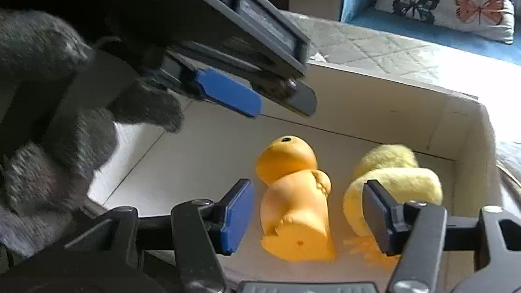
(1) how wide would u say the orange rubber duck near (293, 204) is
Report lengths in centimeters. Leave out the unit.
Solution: 4.1
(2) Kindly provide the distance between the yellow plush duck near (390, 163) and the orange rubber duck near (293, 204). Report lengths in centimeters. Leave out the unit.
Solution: 7.4
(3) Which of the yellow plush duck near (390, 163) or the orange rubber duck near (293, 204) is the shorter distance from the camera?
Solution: orange rubber duck
